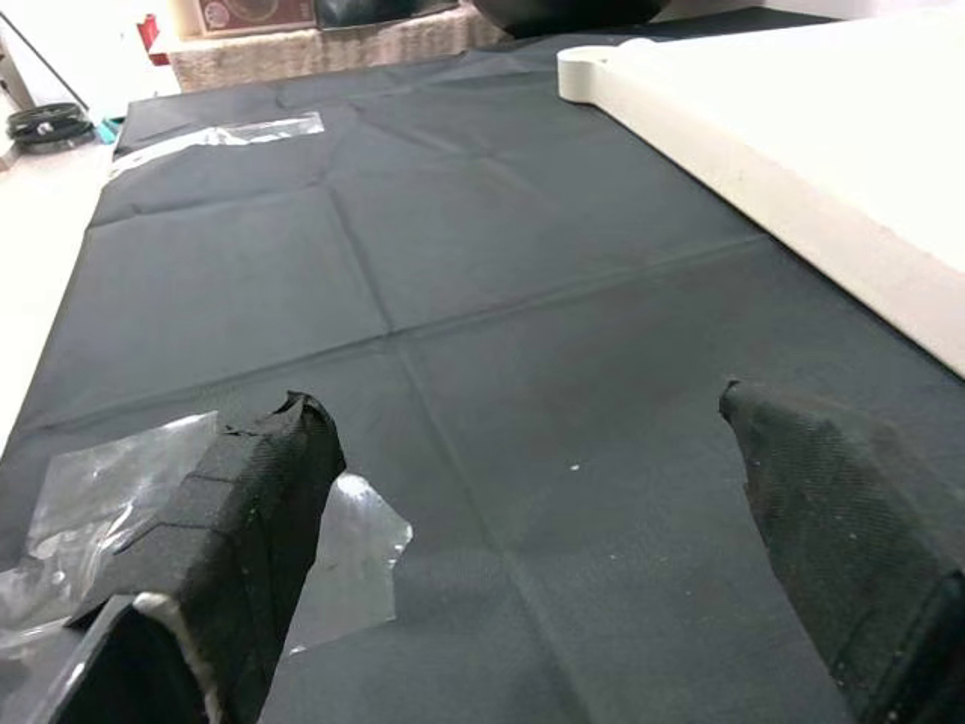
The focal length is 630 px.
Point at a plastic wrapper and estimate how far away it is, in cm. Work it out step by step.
Location: (306, 124)
Edge pixels: (113, 163), (319, 117)
Apparent span = √((319 − 113)² + (163 − 117)²) = 211 px
True span ≈ 17.3 cm
Distance from the camera = focal length × true span ÷ apparent span = 630 × 17.3 ÷ 211 = 51.7 cm
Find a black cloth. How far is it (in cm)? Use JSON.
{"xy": [517, 305], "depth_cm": 29.7}
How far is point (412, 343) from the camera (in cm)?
27.7
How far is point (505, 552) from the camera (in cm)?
18.7
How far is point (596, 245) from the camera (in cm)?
34.0
